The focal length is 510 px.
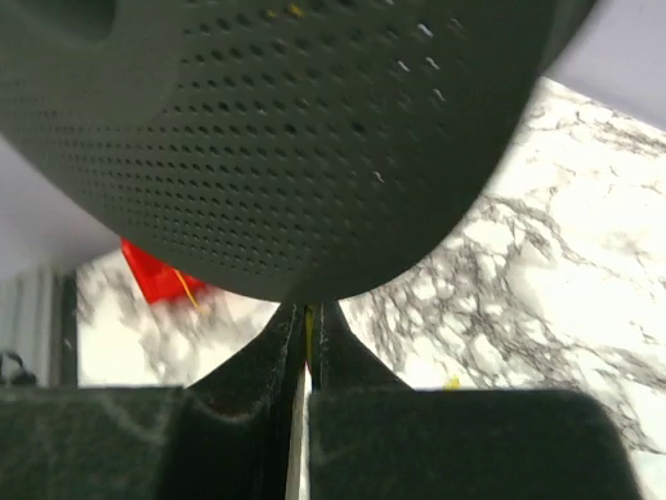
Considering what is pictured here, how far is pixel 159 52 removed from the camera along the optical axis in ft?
0.31

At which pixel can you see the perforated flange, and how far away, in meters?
(303, 93), 0.083 meters

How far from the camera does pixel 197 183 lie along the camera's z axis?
120 millimetres

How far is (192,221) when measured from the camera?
13.5 centimetres

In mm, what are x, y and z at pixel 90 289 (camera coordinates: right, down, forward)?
(-307, 50, 638)

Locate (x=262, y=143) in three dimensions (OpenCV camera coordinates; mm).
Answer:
(-14, -21, 97)

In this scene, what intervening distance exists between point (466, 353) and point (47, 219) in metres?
0.55

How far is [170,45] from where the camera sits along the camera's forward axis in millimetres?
90

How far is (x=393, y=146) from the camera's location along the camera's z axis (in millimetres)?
82

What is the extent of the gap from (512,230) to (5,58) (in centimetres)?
48.6

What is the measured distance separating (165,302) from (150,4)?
534mm

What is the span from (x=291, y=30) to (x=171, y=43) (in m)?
0.03

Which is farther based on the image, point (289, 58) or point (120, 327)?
point (120, 327)

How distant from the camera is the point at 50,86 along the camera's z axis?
126 mm

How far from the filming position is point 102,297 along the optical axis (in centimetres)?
62.2

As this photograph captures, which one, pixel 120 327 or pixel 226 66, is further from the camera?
pixel 120 327

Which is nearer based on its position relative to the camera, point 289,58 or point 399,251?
point 289,58

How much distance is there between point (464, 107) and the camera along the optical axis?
0.232ft

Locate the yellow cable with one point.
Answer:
(309, 329)
